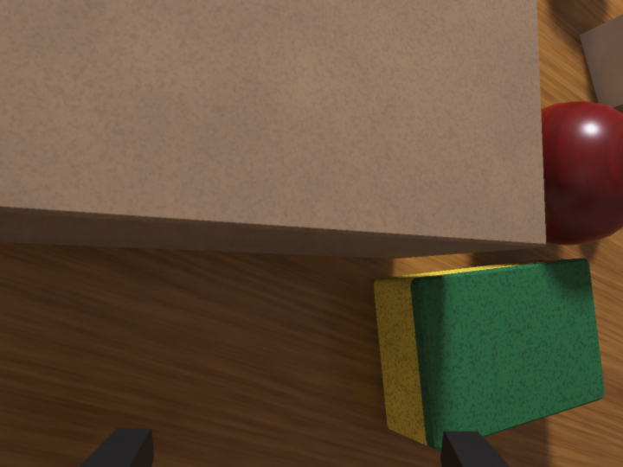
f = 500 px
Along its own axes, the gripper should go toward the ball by 9.8 centimeters to the right and 4.3 centimeters up.
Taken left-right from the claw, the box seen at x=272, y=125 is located 0.5 centimeters to the left.
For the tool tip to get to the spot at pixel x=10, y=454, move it 7.7 centimeters to the left, 2.2 centimeters down and 2.5 centimeters forward.
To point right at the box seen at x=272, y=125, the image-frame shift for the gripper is up.
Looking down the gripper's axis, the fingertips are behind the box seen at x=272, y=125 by 1.4 centimeters.
